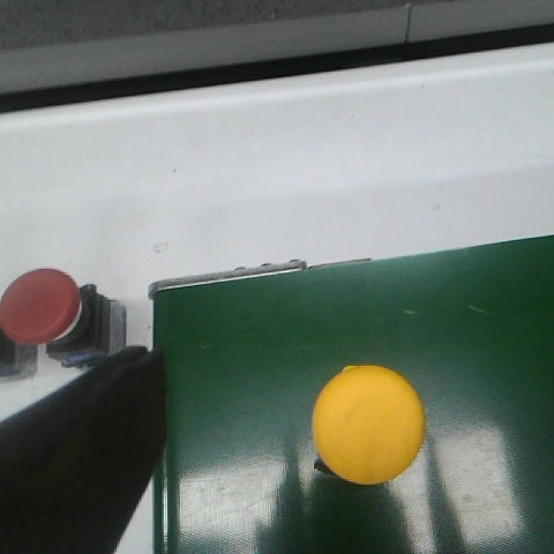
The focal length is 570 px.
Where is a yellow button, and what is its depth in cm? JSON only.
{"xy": [367, 416], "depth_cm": 16.6}
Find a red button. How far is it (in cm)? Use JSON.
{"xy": [39, 306], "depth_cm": 27.5}
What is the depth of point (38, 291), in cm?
27.7
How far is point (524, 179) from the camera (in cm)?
37.5
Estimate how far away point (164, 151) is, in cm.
38.5
